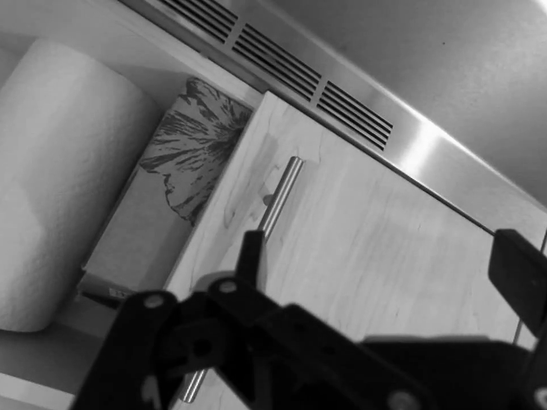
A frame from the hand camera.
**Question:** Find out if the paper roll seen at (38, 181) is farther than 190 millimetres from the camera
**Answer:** yes

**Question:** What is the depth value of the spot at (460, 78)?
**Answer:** Maybe 376 millimetres.

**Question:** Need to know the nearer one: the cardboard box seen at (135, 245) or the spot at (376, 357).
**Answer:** The spot at (376, 357), it seems.

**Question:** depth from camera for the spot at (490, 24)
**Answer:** 332 millimetres from the camera.

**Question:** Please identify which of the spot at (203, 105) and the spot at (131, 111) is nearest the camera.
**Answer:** That's the spot at (203, 105).

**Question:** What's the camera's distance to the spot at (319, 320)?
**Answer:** 94 millimetres.

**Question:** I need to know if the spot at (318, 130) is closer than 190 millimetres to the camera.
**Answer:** no

